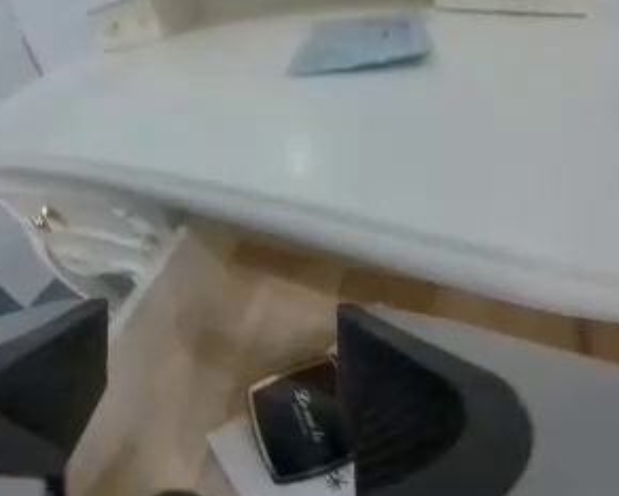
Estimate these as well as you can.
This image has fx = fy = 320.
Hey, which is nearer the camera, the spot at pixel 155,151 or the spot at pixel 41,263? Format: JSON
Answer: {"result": "spot at pixel 155,151"}
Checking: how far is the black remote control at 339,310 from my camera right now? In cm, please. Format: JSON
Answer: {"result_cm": null}
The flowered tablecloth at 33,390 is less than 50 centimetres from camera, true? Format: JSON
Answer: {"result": null}
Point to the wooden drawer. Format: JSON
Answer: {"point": [160, 384]}
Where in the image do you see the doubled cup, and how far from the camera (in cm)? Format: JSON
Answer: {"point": null, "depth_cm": null}
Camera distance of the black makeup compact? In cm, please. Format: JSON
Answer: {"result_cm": 20.3}
